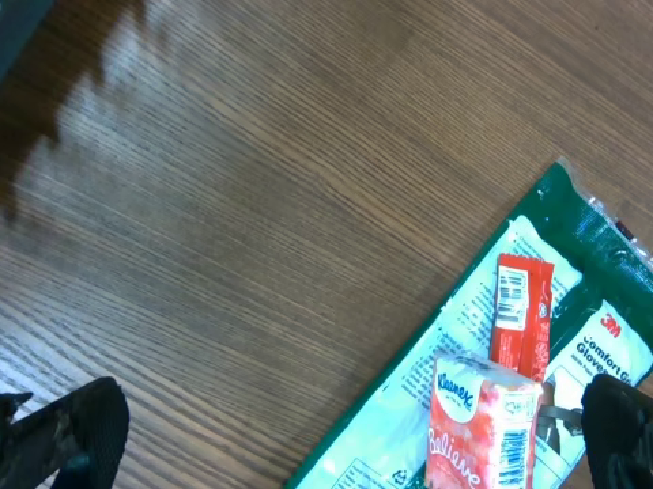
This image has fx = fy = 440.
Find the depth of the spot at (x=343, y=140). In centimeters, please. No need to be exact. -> ~23 centimetres.
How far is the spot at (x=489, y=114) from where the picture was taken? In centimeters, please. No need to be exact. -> ~24 centimetres.
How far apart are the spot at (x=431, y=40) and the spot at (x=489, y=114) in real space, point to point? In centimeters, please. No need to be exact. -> ~5 centimetres.
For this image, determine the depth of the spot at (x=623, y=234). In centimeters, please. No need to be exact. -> ~25 centimetres.
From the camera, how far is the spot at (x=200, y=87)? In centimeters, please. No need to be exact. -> ~22 centimetres.
